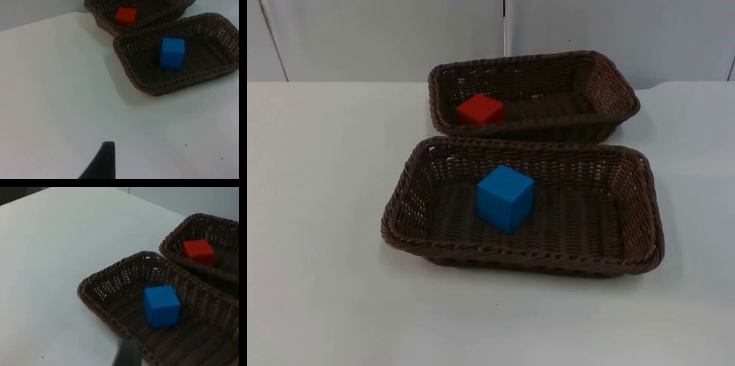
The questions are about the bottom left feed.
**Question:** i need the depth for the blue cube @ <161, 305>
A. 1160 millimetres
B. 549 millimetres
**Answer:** B

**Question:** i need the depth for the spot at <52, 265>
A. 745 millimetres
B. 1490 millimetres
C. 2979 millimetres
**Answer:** A

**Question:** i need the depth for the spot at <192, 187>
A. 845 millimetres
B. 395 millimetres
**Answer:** A

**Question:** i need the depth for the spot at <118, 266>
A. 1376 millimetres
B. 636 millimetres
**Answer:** B

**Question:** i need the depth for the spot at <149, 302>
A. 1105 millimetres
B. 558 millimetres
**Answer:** B

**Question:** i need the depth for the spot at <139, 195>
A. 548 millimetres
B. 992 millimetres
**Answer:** B

